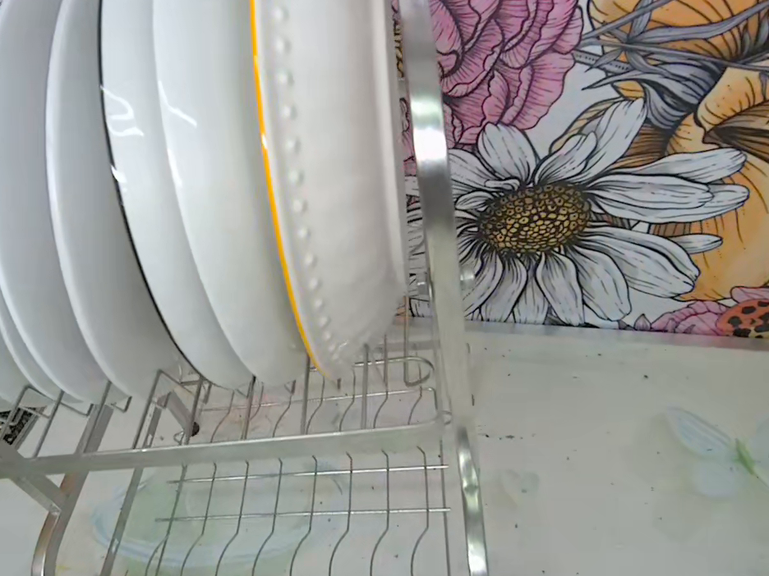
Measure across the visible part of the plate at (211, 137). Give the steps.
Real size ≈ 2.8 cm
Opposite edges: (166, 143), (259, 131)
Size in the image = √((259 − 166)² + (143 − 131)²) = 94 px
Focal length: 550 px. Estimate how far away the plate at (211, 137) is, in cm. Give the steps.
Depth = focal length × real size ÷ size in the image = 550 × 2.8 ÷ 94 = 16.4 cm
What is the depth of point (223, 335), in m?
0.199
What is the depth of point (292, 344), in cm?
20.4
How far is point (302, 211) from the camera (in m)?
0.171
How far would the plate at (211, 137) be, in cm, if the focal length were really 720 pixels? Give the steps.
Depth = focal length × real size ÷ size in the image = 720 × 2.8 ÷ 94 = 21.4 cm
